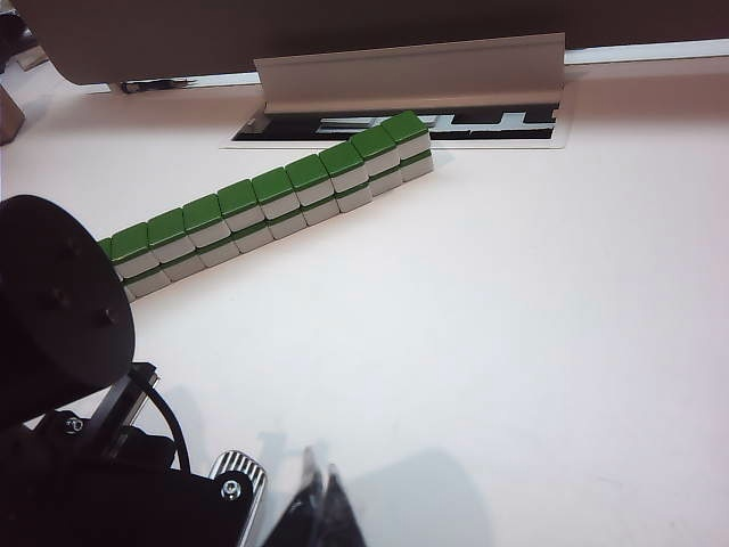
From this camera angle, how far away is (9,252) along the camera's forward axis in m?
0.137

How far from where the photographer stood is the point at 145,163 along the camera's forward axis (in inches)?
25.64

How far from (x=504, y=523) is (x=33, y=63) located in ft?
4.123

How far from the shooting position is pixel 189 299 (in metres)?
0.450

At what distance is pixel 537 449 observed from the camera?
0.950 ft

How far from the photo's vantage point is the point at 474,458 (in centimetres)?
29.4

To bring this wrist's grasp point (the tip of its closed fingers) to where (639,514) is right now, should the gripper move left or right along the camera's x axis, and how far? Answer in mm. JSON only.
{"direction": "right", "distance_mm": 141}

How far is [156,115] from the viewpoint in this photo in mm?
748

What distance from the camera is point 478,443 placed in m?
0.300

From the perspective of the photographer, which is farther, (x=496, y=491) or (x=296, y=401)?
(x=296, y=401)

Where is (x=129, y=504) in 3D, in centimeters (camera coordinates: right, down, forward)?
(-8.9, 8.5, 19.1)

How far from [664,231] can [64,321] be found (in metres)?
0.379

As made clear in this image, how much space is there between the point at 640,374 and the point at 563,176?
0.655 ft

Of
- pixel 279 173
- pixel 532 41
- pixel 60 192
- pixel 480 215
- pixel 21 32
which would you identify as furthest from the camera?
pixel 21 32

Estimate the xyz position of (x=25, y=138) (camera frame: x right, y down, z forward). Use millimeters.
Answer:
(-540, -209, 812)

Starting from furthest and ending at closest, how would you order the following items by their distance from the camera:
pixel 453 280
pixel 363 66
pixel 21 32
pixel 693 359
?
pixel 21 32 > pixel 363 66 > pixel 453 280 > pixel 693 359

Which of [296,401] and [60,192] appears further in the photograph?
[60,192]

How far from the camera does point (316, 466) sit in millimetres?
314

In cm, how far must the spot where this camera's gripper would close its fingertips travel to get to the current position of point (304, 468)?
23.6

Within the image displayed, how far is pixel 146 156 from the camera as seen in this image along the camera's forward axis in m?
0.663

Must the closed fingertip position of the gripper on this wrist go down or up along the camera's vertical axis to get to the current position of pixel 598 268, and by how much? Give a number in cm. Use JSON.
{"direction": "up", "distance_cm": 4.0}

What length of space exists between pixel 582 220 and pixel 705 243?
0.270 feet

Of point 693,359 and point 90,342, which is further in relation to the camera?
point 693,359

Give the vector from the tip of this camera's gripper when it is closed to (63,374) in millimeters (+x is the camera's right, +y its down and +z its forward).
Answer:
(-74, -10, 44)

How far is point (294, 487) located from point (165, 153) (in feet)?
1.624

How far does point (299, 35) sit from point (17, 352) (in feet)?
1.936

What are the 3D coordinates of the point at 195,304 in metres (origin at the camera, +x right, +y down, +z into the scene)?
(-0.150, 0.028, 0.444)
